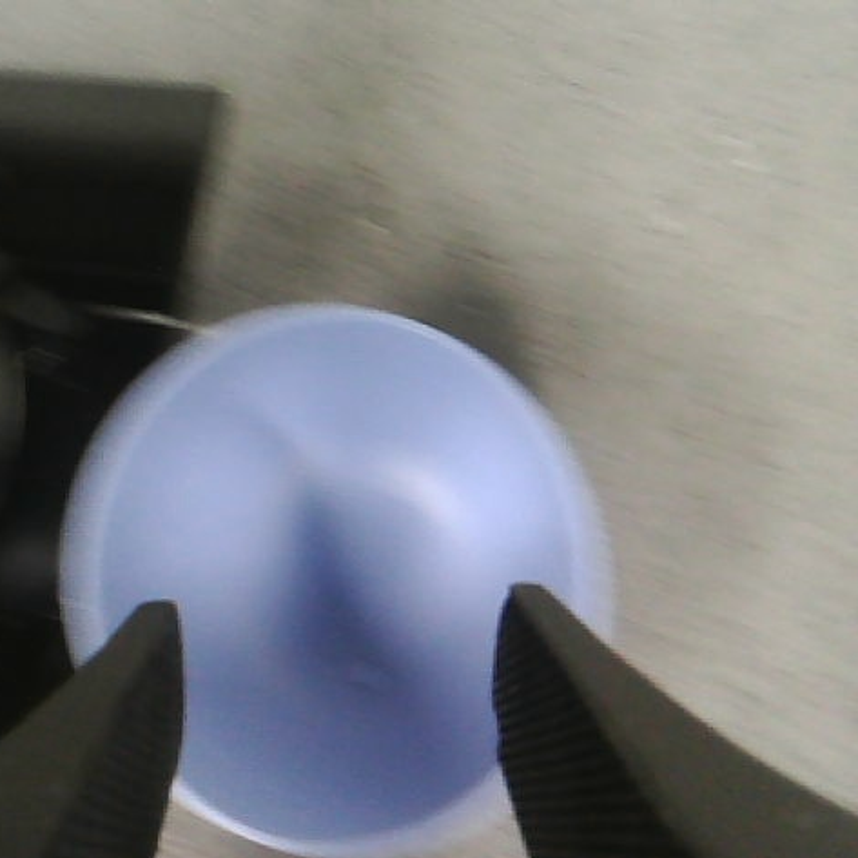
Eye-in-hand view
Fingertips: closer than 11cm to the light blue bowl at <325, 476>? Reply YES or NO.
NO

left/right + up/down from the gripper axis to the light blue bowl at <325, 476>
0.4cm left / 5.9cm down

